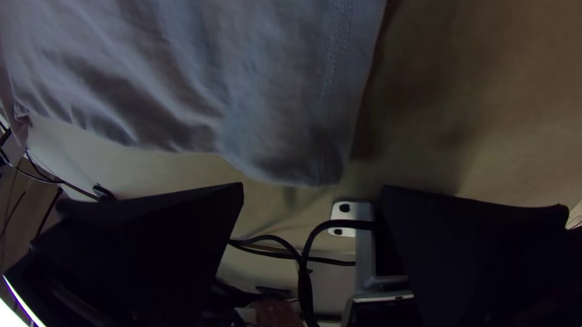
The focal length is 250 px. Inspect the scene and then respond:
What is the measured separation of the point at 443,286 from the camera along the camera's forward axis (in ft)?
0.203

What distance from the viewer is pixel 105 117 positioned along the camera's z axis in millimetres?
129

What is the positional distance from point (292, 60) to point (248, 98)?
1.13 inches

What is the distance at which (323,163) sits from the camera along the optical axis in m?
0.117

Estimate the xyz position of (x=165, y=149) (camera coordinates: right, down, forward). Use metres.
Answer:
(-0.075, -0.006, 0.137)

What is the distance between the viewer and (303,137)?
11.4 centimetres

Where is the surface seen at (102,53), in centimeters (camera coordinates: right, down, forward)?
(-10.8, -5.6, 10.1)

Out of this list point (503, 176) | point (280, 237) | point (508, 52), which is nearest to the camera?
point (508, 52)

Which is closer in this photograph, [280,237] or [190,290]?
[190,290]

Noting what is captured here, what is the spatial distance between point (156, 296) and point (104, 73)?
12.6cm

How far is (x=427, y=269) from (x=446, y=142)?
0.240 feet

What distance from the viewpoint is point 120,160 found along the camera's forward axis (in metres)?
0.186

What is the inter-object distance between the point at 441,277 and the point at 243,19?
11.5 cm

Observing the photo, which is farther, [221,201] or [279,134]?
[279,134]

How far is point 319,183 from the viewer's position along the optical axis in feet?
0.402

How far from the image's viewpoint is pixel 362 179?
0.146m

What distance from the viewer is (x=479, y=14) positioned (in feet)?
0.204

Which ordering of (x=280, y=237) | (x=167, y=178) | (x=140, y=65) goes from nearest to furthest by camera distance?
(x=140, y=65) < (x=167, y=178) < (x=280, y=237)

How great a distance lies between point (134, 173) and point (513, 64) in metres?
0.277

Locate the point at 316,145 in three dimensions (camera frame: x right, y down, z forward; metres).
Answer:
(0.011, -0.008, 0.114)

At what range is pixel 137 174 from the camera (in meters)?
0.197

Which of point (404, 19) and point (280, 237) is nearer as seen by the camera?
point (404, 19)
